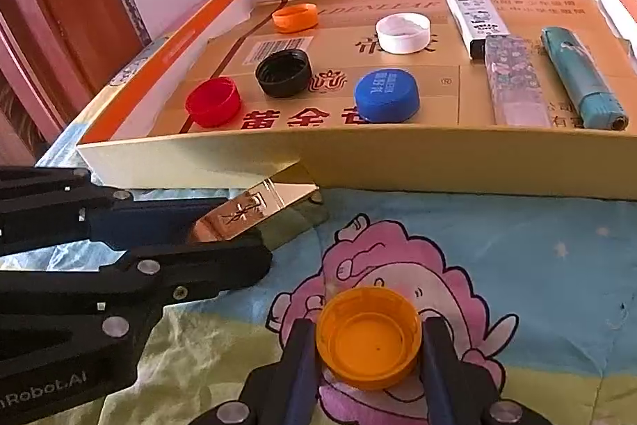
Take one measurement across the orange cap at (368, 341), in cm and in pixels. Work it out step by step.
Actual size ~ 3.1 cm
Opposite edges: (368, 285), (368, 391)
Apparent size = 391 - 285 = 106 px
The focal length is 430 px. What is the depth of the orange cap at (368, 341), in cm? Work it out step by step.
Depth = focal length * actual size / apparent size = 430 * 3.1 / 106 = 12.6 cm
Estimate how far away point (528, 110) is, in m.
0.158
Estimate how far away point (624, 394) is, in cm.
10.3
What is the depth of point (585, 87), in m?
0.173
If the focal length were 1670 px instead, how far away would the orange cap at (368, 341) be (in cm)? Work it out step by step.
Depth = focal length * actual size / apparent size = 1670 * 3.1 / 106 = 48.8 cm
